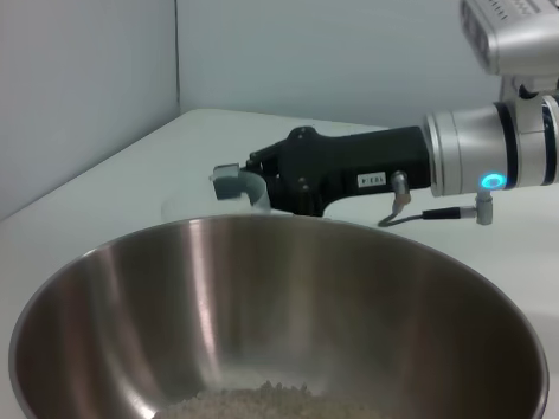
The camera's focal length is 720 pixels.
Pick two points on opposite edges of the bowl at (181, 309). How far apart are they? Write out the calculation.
Real size: about 21.1 cm
Edge pixels: (12, 340), (538, 340)
Size in pixels = 538 - 12 = 526 px
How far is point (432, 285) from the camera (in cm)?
35.8
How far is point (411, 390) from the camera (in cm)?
35.8
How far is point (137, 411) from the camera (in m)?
0.37
